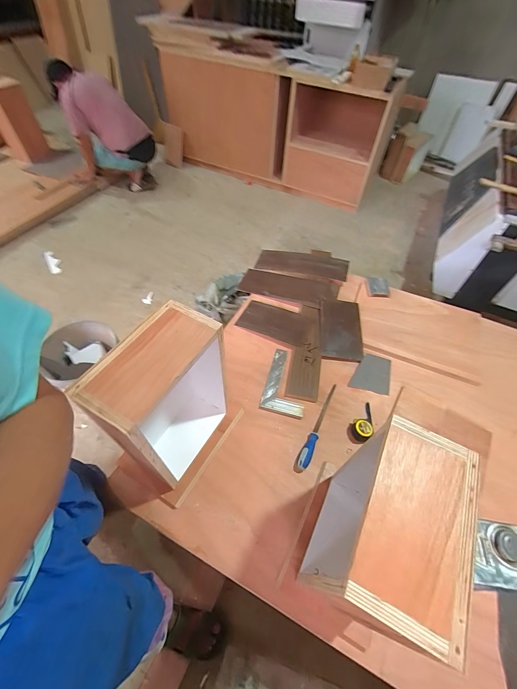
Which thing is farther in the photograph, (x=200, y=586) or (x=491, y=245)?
(x=491, y=245)

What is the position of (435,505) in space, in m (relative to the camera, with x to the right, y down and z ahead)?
(0.246, 0.223, 0.409)

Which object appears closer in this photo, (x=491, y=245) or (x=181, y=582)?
(x=181, y=582)

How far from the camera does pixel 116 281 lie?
192.4 cm

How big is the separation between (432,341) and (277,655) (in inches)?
44.86

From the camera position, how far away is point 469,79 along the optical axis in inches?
61.98

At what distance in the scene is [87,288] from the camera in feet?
5.959

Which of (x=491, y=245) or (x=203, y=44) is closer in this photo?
(x=491, y=245)

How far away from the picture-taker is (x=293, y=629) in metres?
0.951

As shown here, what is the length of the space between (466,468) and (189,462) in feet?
2.127

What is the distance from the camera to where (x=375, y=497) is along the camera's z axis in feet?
1.356

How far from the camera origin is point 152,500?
765 millimetres

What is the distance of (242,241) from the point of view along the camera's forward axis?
216.6 cm

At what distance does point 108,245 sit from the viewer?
2.305 m

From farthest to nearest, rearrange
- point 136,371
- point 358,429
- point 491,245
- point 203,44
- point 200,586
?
point 203,44 → point 491,245 → point 200,586 → point 358,429 → point 136,371

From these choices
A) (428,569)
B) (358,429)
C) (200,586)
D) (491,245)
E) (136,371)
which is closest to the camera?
(428,569)

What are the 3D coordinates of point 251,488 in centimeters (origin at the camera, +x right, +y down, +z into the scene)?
(-2.0, 39.4, 80.4)

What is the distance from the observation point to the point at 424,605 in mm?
344

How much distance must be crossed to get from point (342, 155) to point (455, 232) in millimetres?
984

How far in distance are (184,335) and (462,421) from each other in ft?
2.834

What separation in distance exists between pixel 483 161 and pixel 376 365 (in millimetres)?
1363

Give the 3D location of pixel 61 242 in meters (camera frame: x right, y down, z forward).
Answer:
(-1.448, -0.747, 2.168)

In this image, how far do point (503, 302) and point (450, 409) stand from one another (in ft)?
2.868
